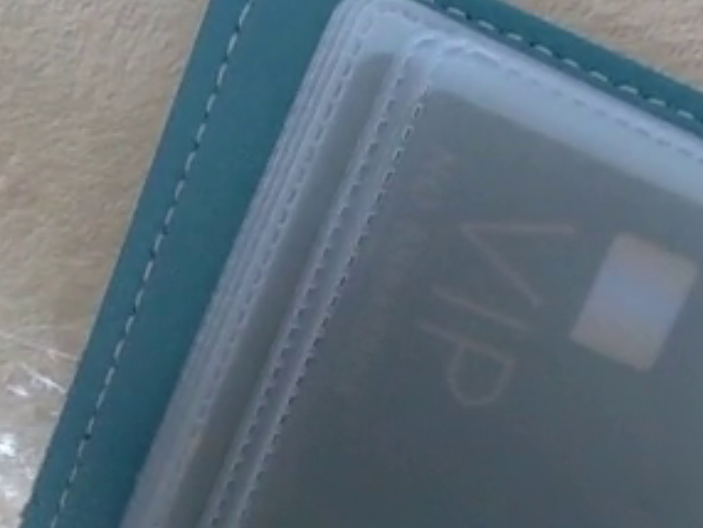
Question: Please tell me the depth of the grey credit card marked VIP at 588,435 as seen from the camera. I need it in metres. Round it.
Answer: 0.10m

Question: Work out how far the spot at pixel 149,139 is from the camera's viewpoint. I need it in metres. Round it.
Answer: 0.10m

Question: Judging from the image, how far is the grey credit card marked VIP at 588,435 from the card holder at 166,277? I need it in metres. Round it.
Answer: 0.05m

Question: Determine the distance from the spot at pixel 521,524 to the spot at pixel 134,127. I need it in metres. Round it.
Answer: 0.06m

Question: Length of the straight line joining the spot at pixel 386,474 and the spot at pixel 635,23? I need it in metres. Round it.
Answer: 0.05m

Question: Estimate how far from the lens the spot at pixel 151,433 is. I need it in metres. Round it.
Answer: 0.10m

